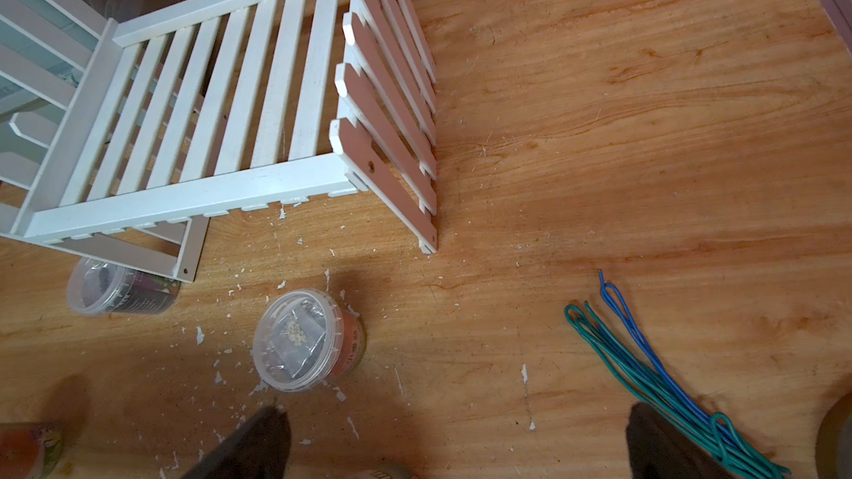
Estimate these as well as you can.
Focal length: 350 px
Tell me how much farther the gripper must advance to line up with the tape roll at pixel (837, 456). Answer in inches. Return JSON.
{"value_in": 2.4}
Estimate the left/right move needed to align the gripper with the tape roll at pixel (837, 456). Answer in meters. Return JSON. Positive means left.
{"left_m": -0.215}
